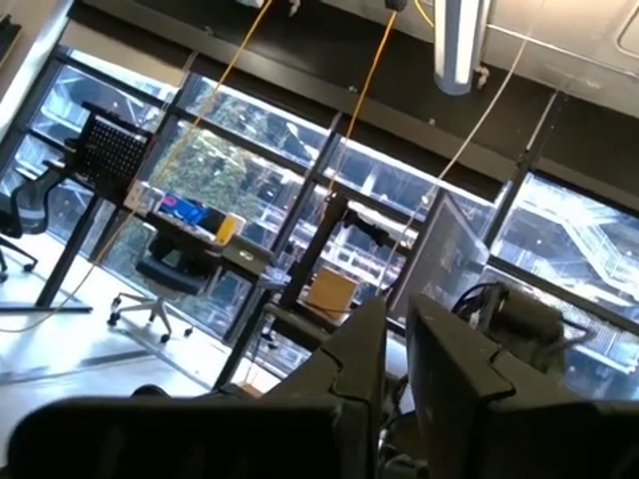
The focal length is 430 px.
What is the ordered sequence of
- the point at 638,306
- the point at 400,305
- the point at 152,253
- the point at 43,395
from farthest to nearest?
the point at 152,253
the point at 638,306
the point at 43,395
the point at 400,305

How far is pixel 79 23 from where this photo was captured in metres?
3.937

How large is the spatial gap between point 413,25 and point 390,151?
91.8 cm

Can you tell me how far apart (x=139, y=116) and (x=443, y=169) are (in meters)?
2.615

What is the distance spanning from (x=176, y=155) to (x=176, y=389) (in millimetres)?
1985

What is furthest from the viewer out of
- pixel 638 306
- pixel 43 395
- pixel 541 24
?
pixel 638 306

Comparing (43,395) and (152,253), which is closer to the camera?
(43,395)

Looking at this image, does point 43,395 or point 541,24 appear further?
point 541,24

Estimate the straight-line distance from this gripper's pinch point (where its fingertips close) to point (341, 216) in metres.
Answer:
1.253

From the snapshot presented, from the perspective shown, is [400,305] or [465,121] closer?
[400,305]

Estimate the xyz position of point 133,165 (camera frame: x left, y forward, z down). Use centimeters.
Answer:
(97.4, 236.6, -39.0)

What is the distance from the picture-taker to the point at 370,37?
130.03 inches

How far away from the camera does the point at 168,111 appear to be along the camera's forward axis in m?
3.775

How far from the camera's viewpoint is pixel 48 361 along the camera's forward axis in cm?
232.1

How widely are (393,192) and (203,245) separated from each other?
1628mm

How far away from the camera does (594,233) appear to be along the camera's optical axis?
3.002 meters

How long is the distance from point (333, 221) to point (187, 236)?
1251 mm

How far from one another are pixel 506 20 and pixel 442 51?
66.9 centimetres

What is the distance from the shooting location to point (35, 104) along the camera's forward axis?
3990mm

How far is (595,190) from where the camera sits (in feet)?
9.311

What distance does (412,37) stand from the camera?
10.577 ft

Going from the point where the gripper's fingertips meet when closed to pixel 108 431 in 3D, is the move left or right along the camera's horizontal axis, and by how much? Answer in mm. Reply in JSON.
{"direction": "left", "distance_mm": 37}

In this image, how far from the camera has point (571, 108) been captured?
2.914 metres

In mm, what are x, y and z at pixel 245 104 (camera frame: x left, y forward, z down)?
(606, 3663, -1125)

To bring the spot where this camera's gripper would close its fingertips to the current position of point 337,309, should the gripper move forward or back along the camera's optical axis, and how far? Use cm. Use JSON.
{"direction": "forward", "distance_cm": 129.6}

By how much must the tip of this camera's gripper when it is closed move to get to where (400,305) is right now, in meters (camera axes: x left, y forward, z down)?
(-0.201, 1.046, 0.159)

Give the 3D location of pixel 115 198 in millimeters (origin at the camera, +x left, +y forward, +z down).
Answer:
(1077, 2381, -214)
